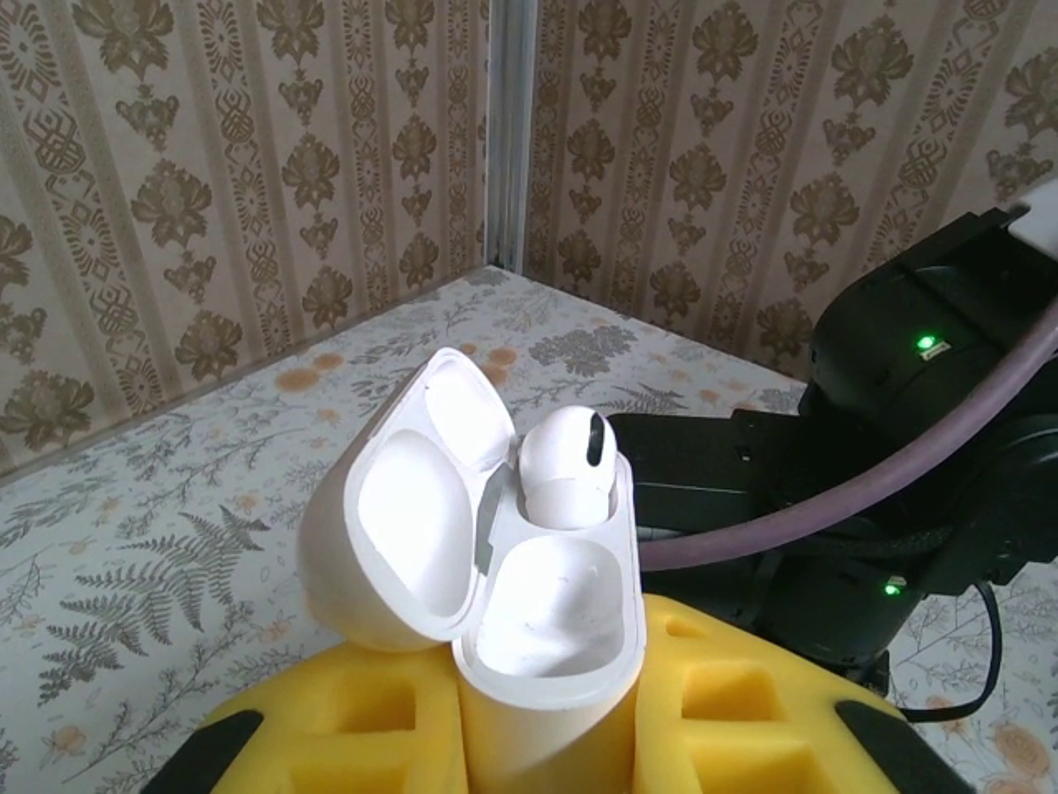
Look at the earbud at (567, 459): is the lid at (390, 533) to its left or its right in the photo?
Left
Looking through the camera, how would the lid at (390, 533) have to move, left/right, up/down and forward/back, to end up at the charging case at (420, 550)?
Right 0.3 centimetres, down 0.2 centimetres, forward 0.3 centimetres
